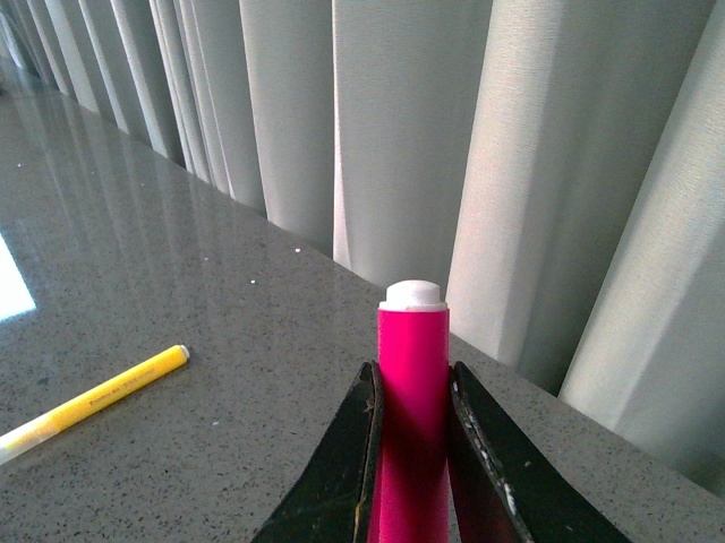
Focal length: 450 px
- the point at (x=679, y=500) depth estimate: 279 mm.
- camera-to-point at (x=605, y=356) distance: 301 mm.
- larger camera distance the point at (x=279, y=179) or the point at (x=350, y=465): The point at (x=279, y=179).
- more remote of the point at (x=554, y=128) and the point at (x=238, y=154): The point at (x=238, y=154).
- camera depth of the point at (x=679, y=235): 229 mm.
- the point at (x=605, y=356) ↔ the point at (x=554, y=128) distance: 154 mm.
